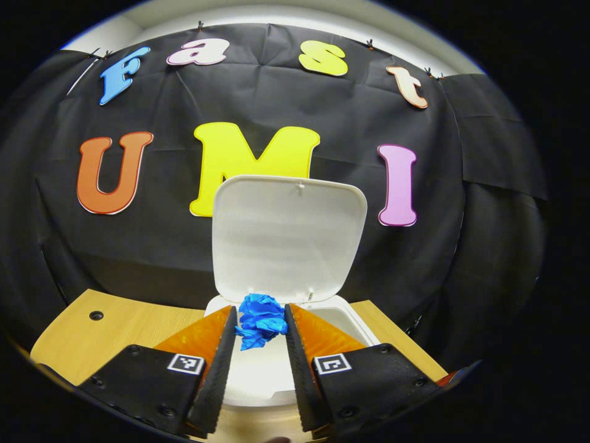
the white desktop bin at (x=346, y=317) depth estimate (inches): 9.6
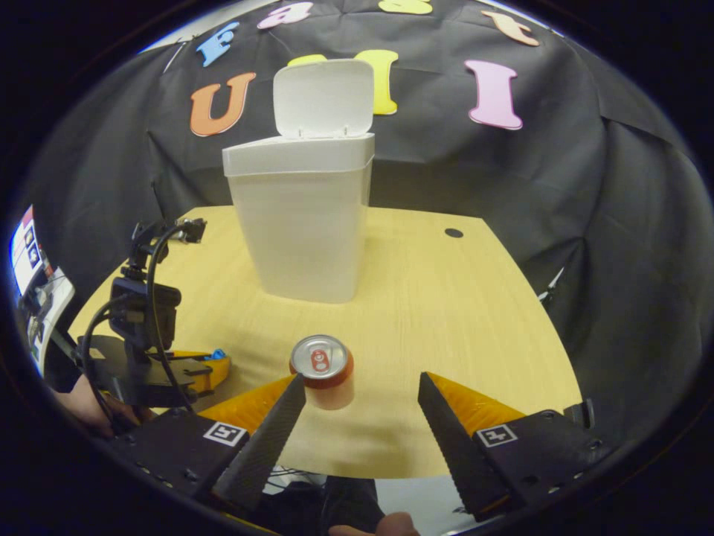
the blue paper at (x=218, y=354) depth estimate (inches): 10.1
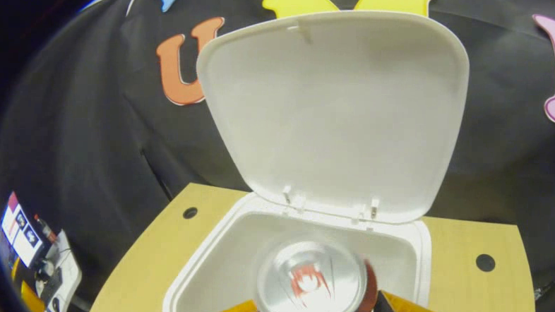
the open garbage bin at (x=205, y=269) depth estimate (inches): 7.0
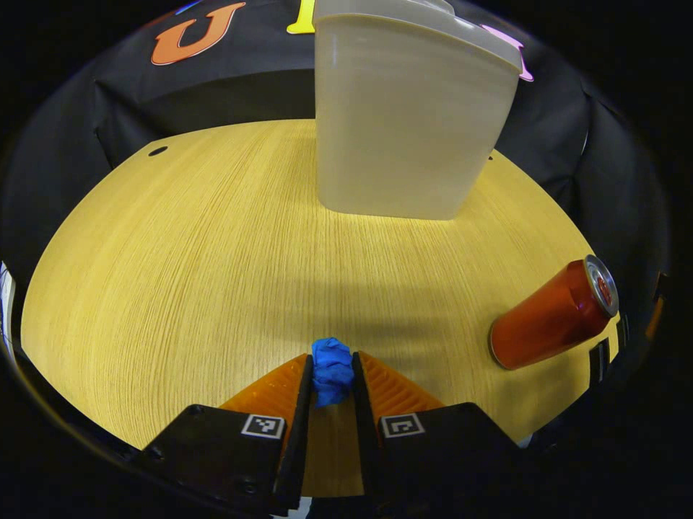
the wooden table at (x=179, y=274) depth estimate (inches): 7.0
